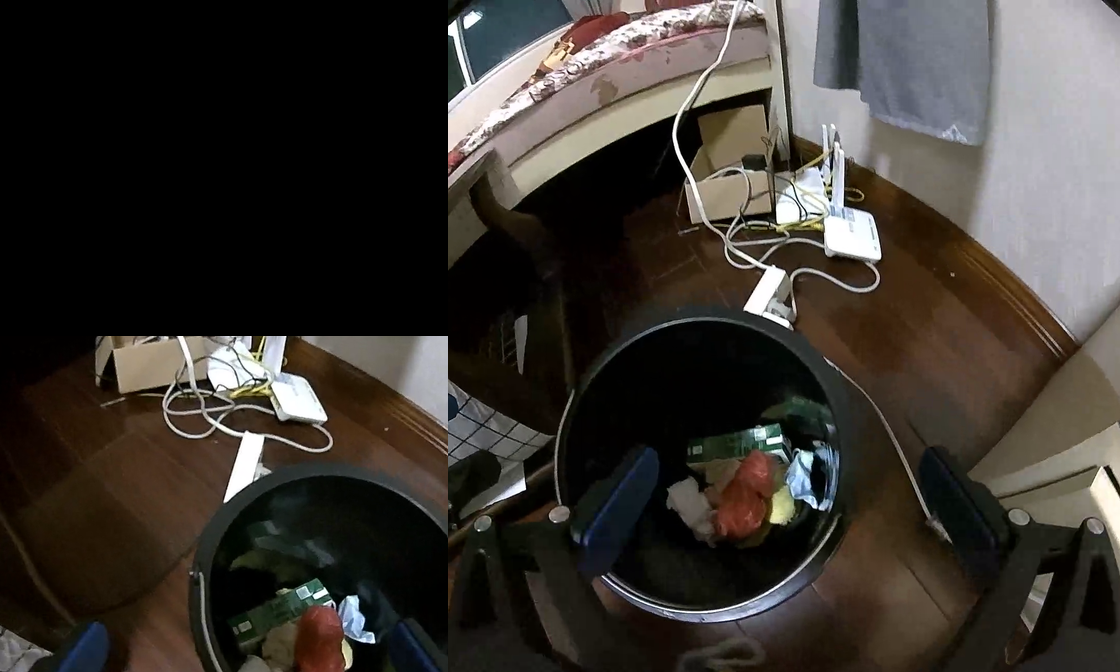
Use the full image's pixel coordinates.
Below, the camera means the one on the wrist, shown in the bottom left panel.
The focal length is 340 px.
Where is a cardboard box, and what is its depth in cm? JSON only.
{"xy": [149, 359], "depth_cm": 62.6}
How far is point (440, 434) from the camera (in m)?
0.645
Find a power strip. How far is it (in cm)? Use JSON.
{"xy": [246, 468], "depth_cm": 51.3}
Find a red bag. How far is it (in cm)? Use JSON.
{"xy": [319, 650], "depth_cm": 34.3}
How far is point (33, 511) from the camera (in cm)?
50.2
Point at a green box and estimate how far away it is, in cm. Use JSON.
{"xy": [277, 611], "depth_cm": 40.3}
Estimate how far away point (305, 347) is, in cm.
74.6
